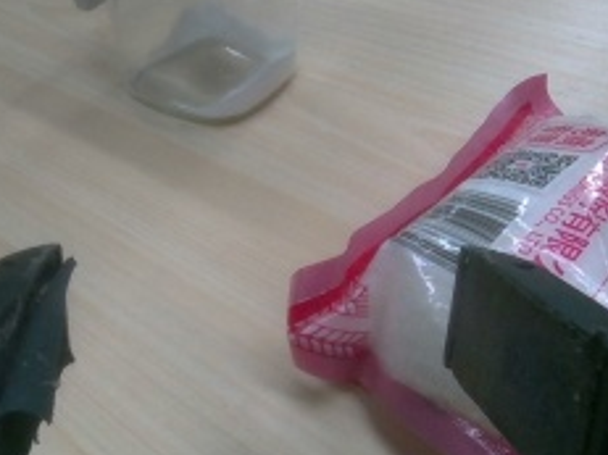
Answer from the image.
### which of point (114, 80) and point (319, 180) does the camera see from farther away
I think point (114, 80).

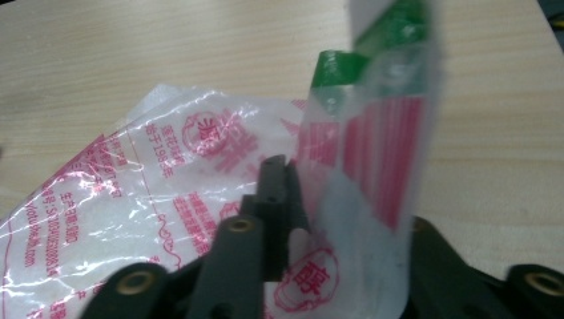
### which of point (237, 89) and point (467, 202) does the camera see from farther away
I think point (237, 89).

